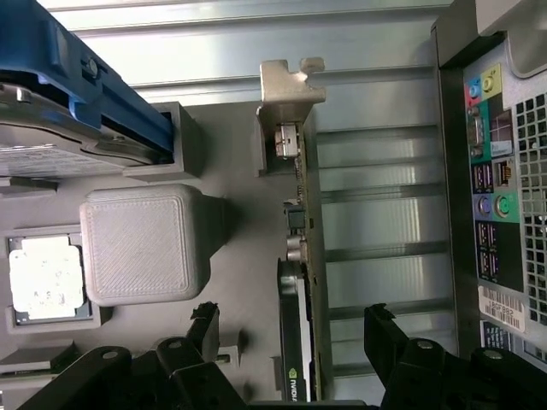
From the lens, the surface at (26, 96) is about eight centimetres away.
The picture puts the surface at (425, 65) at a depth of twenty-two centimetres.
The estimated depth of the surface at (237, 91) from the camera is twenty-two centimetres.
